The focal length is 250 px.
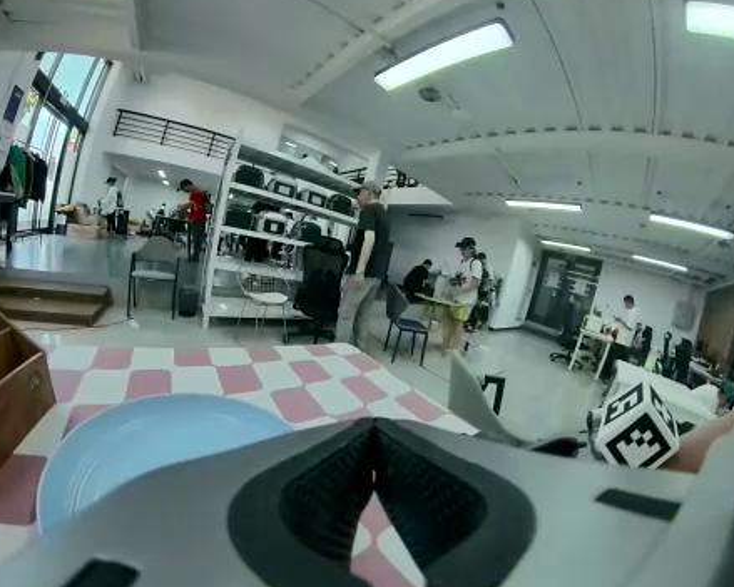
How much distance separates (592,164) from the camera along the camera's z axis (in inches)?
91.86

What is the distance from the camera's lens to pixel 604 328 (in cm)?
351.2

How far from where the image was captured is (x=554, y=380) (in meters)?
3.07

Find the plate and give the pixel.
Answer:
(131, 447)

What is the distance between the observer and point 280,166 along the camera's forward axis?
2628mm

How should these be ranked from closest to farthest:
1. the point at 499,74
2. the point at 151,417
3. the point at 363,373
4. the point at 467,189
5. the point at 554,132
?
the point at 151,417 < the point at 363,373 < the point at 499,74 < the point at 554,132 < the point at 467,189

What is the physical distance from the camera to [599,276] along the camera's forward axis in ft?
14.55

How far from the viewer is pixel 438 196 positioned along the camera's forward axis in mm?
5016

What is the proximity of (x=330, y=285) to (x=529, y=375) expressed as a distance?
9.884 ft

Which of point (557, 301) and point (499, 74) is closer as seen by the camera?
point (499, 74)

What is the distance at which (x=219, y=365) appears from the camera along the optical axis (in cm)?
40.0

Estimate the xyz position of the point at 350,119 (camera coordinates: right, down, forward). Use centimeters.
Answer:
(-24.4, -245.9, 314.3)

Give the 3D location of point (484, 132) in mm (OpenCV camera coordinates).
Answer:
(1459, -2023, 2672)

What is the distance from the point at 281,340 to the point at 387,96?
2975 mm

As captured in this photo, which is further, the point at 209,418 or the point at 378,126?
the point at 378,126

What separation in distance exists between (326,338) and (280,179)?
1.80m

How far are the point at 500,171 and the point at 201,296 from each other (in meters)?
4.58

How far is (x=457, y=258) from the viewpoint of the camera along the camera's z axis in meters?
5.16
